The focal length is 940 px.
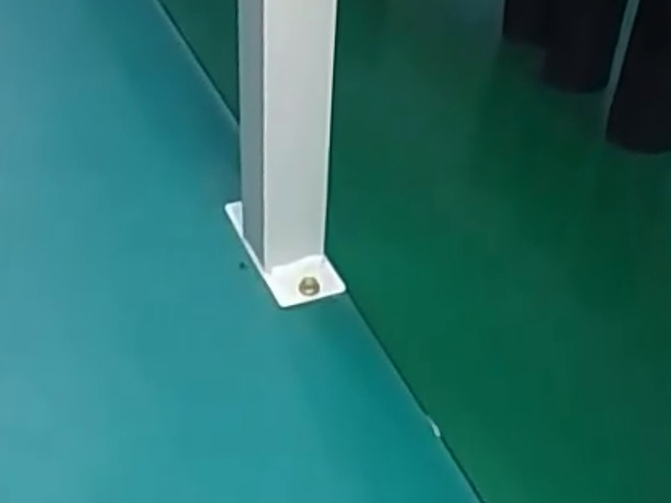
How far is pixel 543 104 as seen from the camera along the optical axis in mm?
793

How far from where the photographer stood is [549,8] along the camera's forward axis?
0.759 metres

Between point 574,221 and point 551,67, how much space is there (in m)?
0.139

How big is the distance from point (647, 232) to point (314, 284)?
359 mm

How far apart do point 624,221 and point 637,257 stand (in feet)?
0.107

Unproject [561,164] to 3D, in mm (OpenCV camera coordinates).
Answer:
(197, -76, 806)

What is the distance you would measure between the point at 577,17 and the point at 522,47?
0.063 m

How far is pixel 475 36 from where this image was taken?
2.742 feet

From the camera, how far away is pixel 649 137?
2.214 ft

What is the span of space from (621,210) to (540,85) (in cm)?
12.8

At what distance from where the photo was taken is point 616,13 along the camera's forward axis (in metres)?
0.720

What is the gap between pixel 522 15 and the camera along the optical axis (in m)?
0.781

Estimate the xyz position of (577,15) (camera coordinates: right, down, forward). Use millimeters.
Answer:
(197, -192, 744)

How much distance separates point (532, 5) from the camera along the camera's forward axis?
770 mm

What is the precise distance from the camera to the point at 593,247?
816mm

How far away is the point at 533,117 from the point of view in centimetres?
80.6

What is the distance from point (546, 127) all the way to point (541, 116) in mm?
11

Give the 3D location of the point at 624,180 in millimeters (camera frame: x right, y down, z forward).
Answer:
(238, -58, 758)
